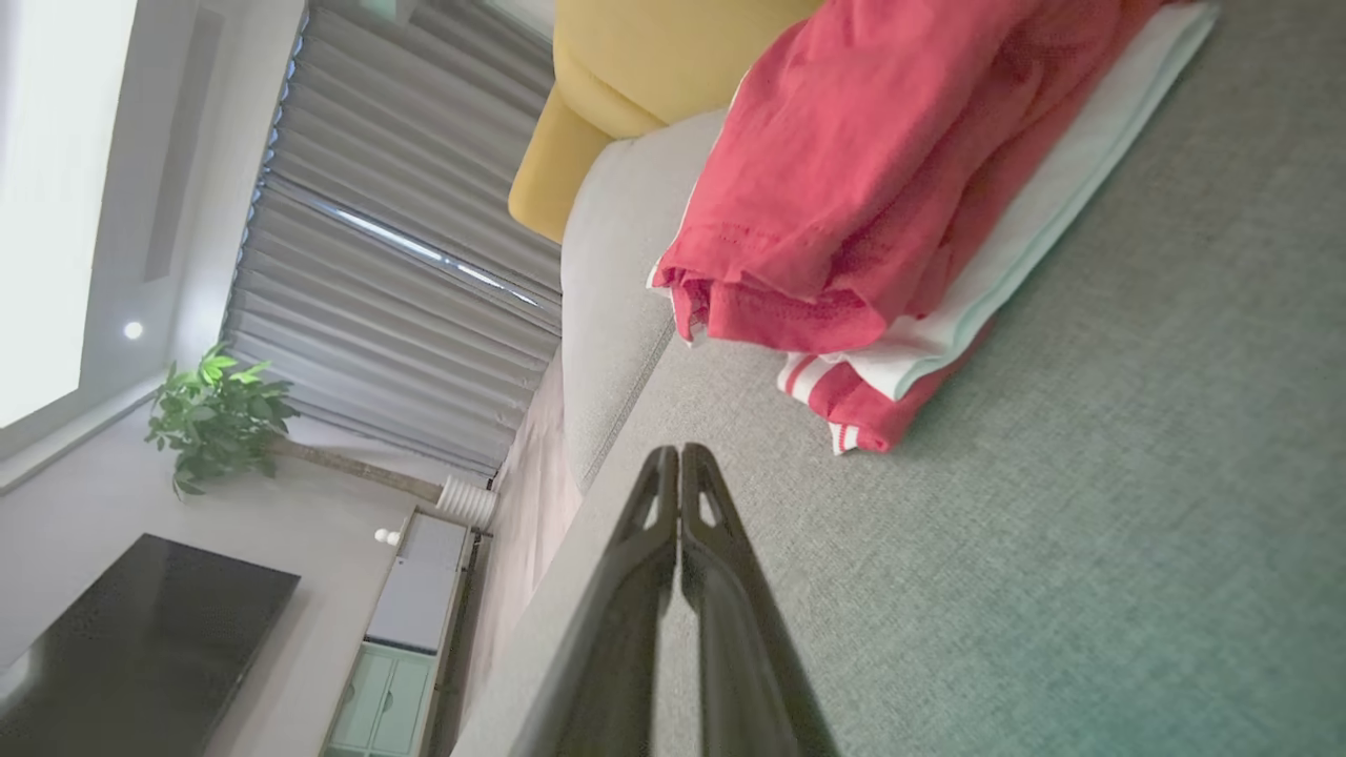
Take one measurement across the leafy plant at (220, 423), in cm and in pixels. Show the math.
Real size ~ 68.3 cm
Opposite edges: (204, 356), (233, 472)
Size in pixels = sqrt((233 - 204)**2 + (472 - 356)**2) = 120 px
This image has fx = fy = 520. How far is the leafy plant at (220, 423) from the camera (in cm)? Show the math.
Distance from the camera = focal length * real size / size in pixels = 520 * 68.3 / 120 = 296.0 cm
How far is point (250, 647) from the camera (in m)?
2.166
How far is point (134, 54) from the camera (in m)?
2.141
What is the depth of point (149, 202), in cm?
264.1
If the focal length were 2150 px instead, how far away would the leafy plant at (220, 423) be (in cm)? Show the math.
Distance from the camera = focal length * real size / size in pixels = 2150 * 68.3 / 120 = 1223.7 cm
